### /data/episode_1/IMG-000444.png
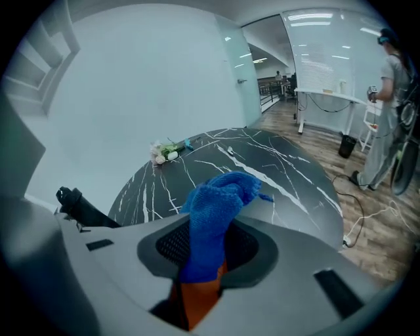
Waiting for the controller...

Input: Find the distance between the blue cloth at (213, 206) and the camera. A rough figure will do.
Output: Approximately 7cm
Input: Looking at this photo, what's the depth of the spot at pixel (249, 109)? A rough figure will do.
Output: Approximately 185cm
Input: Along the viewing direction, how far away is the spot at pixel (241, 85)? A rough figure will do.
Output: Approximately 150cm
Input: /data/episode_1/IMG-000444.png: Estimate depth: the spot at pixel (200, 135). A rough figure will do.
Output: Approximately 59cm
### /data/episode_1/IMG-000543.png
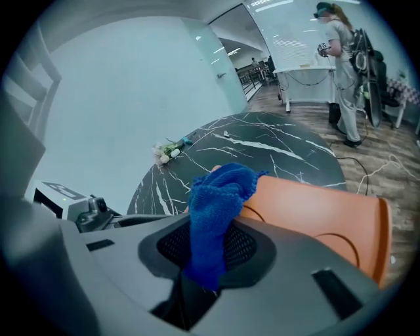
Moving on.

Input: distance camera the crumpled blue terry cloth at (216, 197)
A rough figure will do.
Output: Approximately 8cm
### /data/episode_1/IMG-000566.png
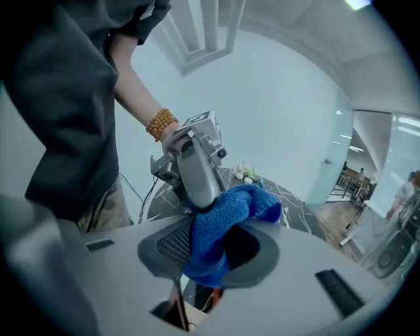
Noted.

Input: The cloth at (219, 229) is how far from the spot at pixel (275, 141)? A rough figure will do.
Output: Approximately 130cm
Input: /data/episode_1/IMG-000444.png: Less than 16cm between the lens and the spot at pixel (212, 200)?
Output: Yes
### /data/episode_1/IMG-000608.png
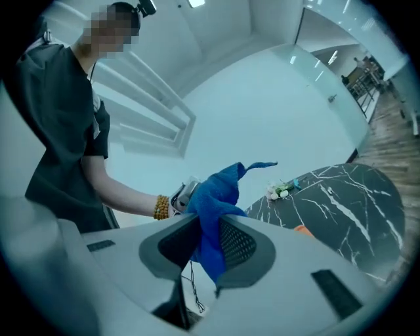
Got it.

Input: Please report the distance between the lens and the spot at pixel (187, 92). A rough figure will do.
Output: Approximately 163cm
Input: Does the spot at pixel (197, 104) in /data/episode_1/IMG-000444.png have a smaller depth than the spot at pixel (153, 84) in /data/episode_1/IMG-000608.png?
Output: No
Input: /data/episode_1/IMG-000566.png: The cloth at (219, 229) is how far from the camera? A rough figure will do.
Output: Approximately 8cm
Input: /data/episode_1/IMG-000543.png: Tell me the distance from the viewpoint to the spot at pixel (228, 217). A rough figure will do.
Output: Approximately 8cm
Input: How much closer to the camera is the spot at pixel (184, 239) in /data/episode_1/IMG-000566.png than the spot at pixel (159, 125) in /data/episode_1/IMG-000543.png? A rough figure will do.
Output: 90cm
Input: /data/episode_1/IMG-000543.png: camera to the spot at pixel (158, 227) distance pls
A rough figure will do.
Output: Approximately 6cm
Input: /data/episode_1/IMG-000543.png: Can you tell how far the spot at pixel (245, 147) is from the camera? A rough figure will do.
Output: Approximately 29cm
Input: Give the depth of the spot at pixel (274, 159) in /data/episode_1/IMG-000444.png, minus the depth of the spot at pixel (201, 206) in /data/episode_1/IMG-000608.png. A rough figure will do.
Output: 16cm
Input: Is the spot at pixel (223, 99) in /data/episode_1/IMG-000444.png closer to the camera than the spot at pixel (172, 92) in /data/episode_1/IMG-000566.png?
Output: No
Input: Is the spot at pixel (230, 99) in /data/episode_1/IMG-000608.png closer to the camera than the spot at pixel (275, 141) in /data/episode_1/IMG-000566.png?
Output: No
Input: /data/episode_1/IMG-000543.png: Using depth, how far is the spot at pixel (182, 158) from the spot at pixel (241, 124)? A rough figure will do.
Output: Approximately 31cm
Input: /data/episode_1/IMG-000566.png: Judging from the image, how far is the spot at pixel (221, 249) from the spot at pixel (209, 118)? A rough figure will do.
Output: Approximately 17cm
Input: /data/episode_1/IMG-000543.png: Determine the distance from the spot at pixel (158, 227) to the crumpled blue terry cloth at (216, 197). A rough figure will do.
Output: Approximately 5cm
